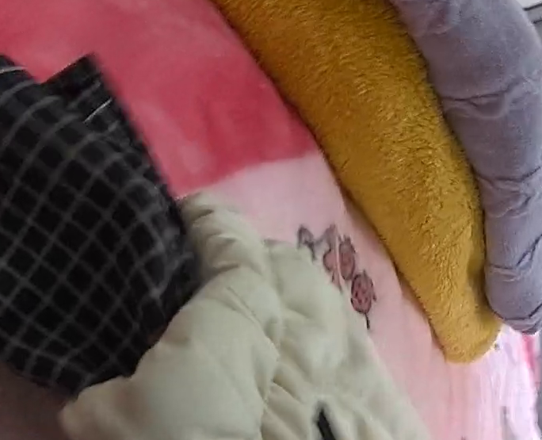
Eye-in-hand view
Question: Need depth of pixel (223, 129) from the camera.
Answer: Seen from the camera, pixel (223, 129) lies at a depth of 23.2 cm.

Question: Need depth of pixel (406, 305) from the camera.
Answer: Seen from the camera, pixel (406, 305) lies at a depth of 38.5 cm.

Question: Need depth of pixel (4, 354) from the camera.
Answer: Seen from the camera, pixel (4, 354) lies at a depth of 9.0 cm.

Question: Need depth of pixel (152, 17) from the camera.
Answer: Seen from the camera, pixel (152, 17) lies at a depth of 21.6 cm.

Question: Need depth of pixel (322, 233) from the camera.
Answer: Seen from the camera, pixel (322, 233) lies at a depth of 28.4 cm.

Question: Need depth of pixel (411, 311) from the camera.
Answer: Seen from the camera, pixel (411, 311) lies at a depth of 39.6 cm.

